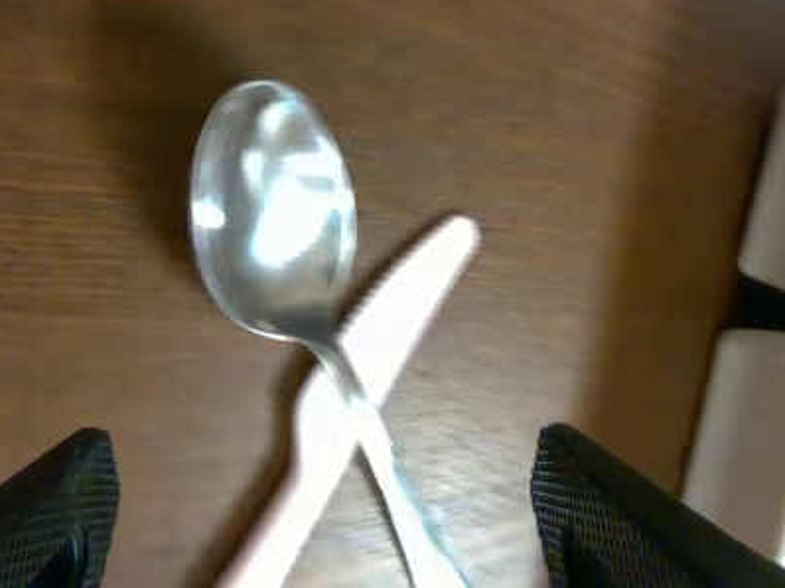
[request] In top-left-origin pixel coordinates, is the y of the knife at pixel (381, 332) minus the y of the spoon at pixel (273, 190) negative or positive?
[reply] positive
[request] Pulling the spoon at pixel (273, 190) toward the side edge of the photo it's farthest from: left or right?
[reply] right
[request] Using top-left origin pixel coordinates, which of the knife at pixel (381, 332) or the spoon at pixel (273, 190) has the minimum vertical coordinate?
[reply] the spoon
